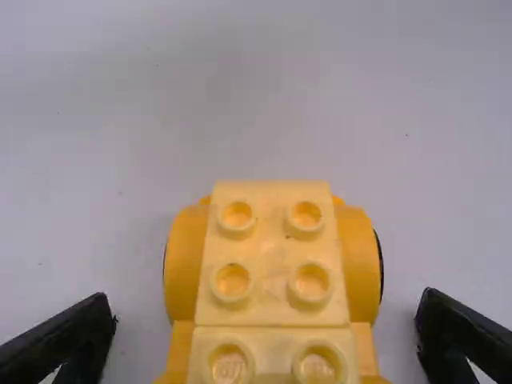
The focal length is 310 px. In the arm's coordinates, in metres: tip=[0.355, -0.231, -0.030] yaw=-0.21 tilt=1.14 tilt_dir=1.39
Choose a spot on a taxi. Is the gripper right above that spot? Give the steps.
Taxi: at (272, 271)
Going straight down, the gripper lands at: (264, 308)
Offset right in the image ≈ 0.005 m
Offset up in the image ≈ -0.002 m
Image right, in the arm's axes = (cos(yaw), sin(yaw)) = (cos(-0.21), sin(-0.21)) = (0.978, -0.208)
Image up, in the arm's axes = (-sin(yaw), cos(yaw)) = (0.208, 0.978)
Move = offset right × image right + offset up × image up = 0.005 × (0.978, -0.208) + (-0.002) × (0.208, 0.978) = (0.004, -0.003) m
New position = tip + move = (0.355, -0.231) + (0.004, -0.003) = (0.359, -0.234) m
Distance to move = √(0.004² + (-0.003)²) = 0.005 m
Lined up (within 0.02 m)? 0.005 < 0.02, so yes
